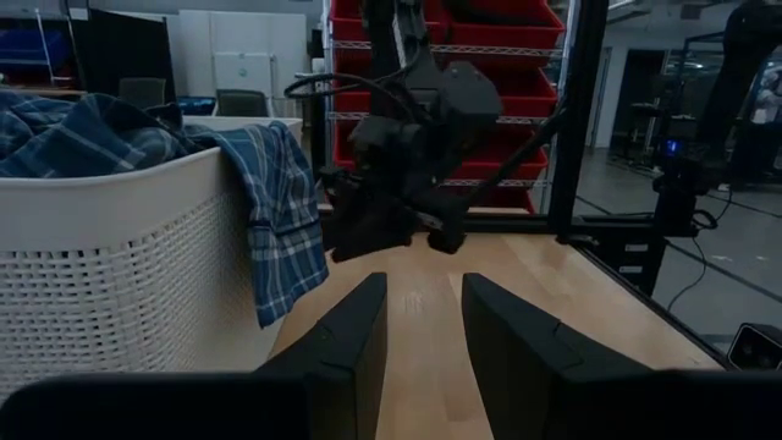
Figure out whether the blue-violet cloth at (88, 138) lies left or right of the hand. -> Left.
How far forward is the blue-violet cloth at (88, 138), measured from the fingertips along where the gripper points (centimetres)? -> 8.6 centimeters.
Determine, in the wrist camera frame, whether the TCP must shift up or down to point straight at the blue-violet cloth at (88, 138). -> Up.
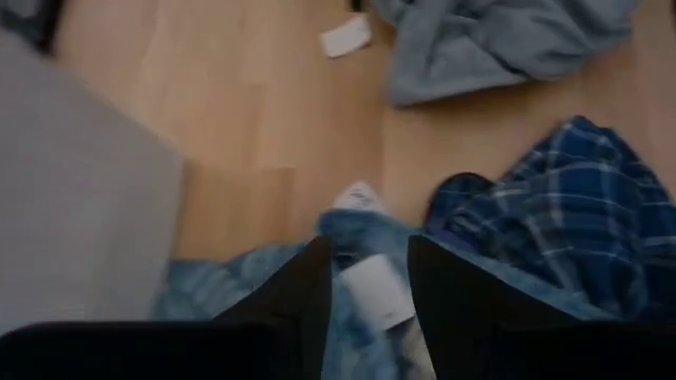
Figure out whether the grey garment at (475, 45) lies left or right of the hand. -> Right.
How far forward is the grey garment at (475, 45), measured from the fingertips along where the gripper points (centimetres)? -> 20.2 centimeters.
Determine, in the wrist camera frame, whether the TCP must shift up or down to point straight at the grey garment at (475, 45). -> Up.
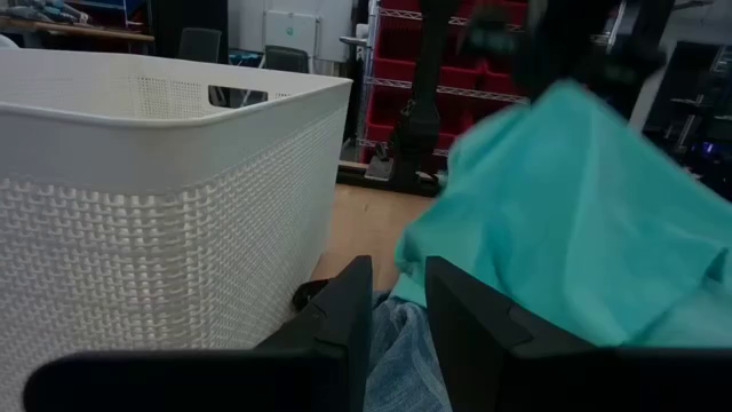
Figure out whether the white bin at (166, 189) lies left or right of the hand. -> Left.
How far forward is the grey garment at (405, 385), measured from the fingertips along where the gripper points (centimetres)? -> 10.8 centimeters.
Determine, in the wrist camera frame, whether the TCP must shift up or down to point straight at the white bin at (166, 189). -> Up.
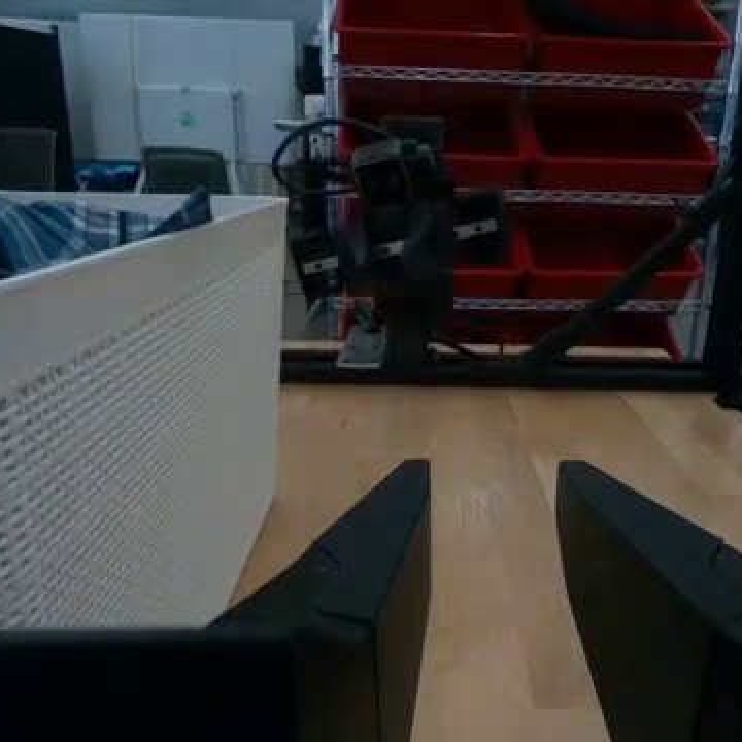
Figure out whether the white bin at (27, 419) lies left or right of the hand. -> Left.
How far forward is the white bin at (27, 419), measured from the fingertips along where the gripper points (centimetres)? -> 5.2 centimeters.
